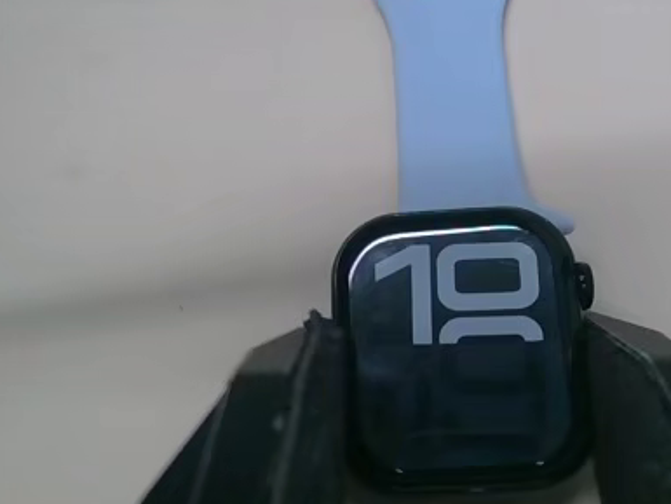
Input: How far away from the viewer does the watch near column 462, row 356 sit? [inches]
Output: From the lens, the watch near column 462, row 356 is about 3.6 inches away.
Input: Which one's further back, point column 668, row 476 or point column 406, row 210?
Output: Of point column 668, row 476 and point column 406, row 210, the more distant from the viewpoint is point column 406, row 210.
Input: how far point column 481, row 252 from the watch near column 462, row 356
[inches]
Output: Taking depth into account, point column 481, row 252 and the watch near column 462, row 356 are 0.6 inches apart.
